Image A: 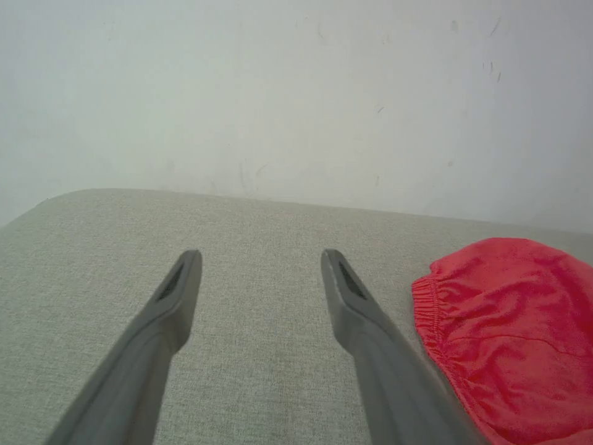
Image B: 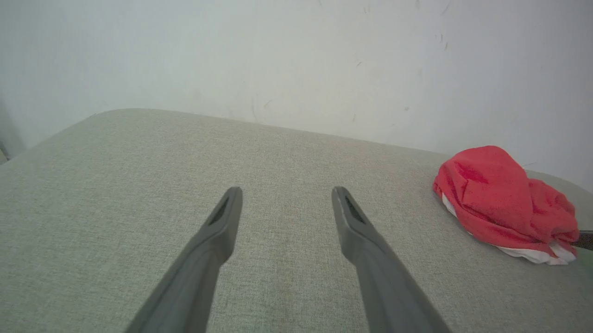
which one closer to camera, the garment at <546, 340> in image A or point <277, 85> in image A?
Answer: The garment at <546, 340> in image A.
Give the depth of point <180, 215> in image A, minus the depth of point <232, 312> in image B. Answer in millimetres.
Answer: 224 mm.
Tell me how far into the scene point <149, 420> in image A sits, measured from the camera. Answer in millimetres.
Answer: 58 mm.
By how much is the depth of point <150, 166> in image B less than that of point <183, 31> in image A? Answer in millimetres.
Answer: 212 mm.
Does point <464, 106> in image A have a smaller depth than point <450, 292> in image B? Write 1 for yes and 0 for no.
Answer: 0
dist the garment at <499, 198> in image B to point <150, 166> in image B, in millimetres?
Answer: 399 mm.
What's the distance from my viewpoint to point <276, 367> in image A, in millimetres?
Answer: 207 mm.
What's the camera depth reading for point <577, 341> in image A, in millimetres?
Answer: 237 mm.
